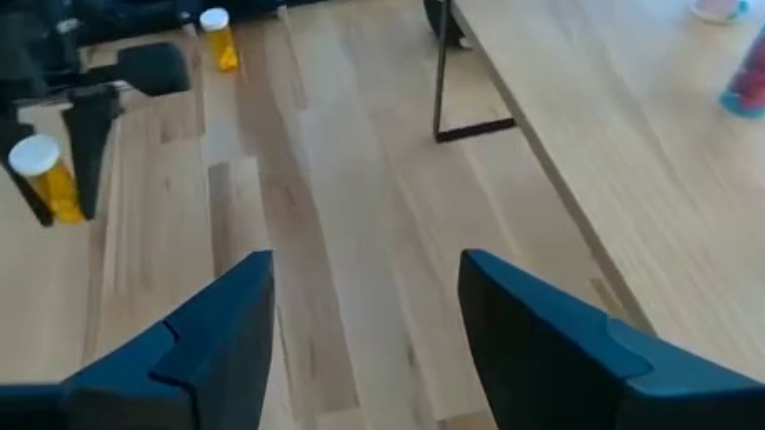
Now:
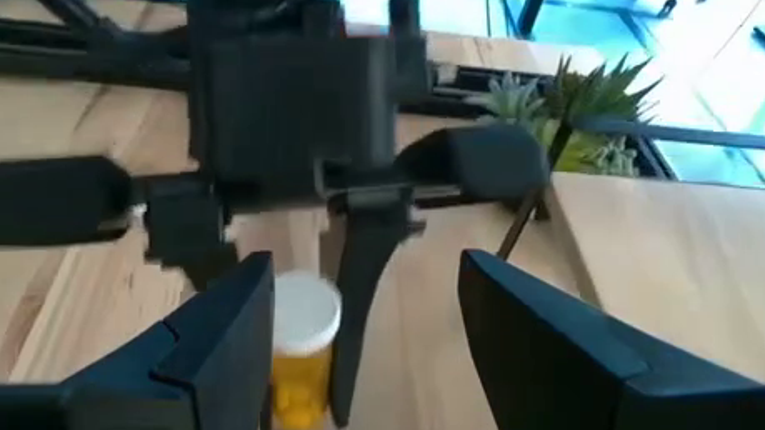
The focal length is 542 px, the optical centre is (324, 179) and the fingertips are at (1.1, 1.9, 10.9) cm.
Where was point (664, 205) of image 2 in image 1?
out of view
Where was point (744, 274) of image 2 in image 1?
[601, 25]
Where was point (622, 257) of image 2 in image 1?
[513, 40]
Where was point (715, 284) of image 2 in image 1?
[581, 38]
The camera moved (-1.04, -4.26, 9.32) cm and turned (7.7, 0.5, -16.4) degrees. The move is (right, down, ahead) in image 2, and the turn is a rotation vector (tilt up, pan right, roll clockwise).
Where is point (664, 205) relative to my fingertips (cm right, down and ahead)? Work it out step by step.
Same point in image 1: out of view, so can't triangulate
Depth ≈ 27.4 cm
Right of the camera ≈ 17.4 cm
Down from the camera ≈ 1.3 cm
Offset = (right, down, depth) - fingertips = (17.4, 1.3, 27.4) - (1.1, 1.9, 10.9) = (16.3, -0.6, 16.5) cm
Is that point where the fingertips would close? no
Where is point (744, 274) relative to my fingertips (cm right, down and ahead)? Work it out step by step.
Same point in image 1: (601, 25)
Lens distortion: small
With the camera's turn undone = (601, 25) rotated by (-7.7, -0.5, 16.4) degrees = (611, 182)
Disparity in x = 611 - 744 = -133 px
Pixels from centre = 611 - 324 = 287 px
Depth = (focal length × move right - pixels from centre × move ahead) / disparity = (542 × (-1.04) - 287 × 9.32) / (-133) = (-563.68 - 2674.84) / (-133) = -3238.52 / (-133) = 24.3 cm
Right of the camera ≈ 19.1 cm
Down from the camera ≈ 4.3 cm
Offset = (right, down, depth) - fingertips = (19.1, 4.3, 24.3) - (1.1, 1.9, 10.9) = (18.0, 2.4, 13.4) cm
Is that point where the fingertips would close? no
